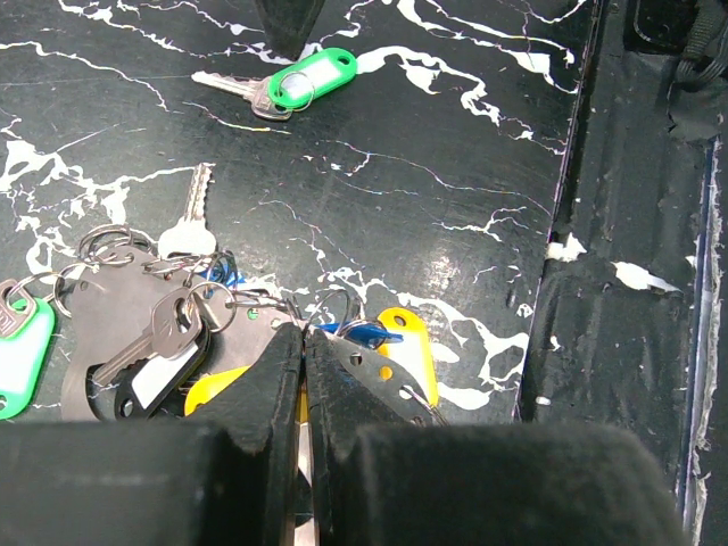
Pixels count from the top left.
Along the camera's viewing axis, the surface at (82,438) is 1.2 inches out.
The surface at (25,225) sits 7.8 inches from the camera.
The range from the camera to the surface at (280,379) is 3.8 inches.
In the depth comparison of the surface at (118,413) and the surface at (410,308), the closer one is the surface at (118,413).
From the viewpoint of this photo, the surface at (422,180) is 9.2 inches away.
